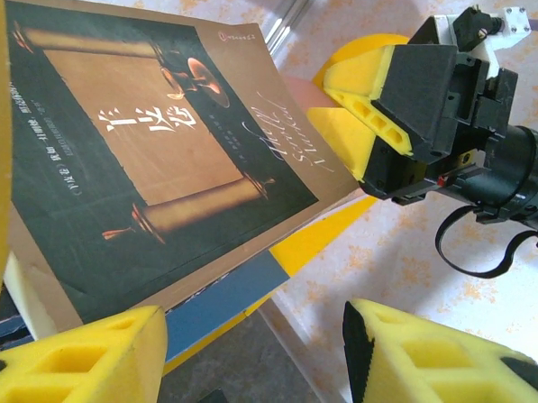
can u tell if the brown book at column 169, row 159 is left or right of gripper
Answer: left
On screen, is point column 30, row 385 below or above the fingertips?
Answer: below
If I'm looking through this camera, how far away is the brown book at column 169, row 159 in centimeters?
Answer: 14.9
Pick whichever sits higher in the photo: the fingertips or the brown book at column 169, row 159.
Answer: the brown book at column 169, row 159
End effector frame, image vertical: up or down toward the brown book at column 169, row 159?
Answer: up
